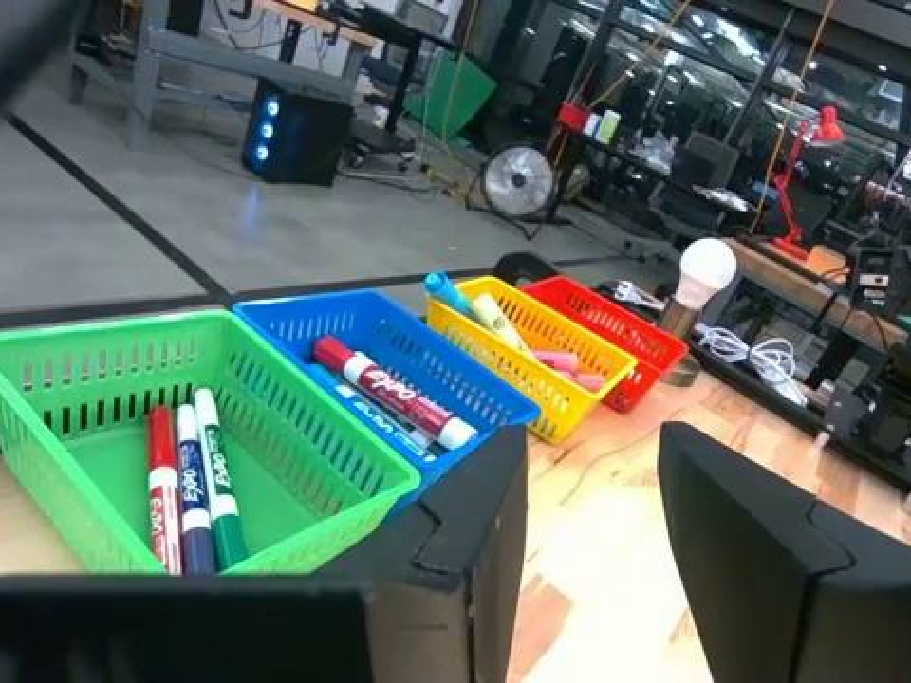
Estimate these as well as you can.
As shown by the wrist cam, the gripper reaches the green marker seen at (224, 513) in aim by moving down.
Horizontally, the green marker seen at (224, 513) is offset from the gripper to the left.
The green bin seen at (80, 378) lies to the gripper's left.
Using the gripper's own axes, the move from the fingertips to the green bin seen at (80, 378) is 0.218 m left, 0.051 m down and 0.155 m forward.
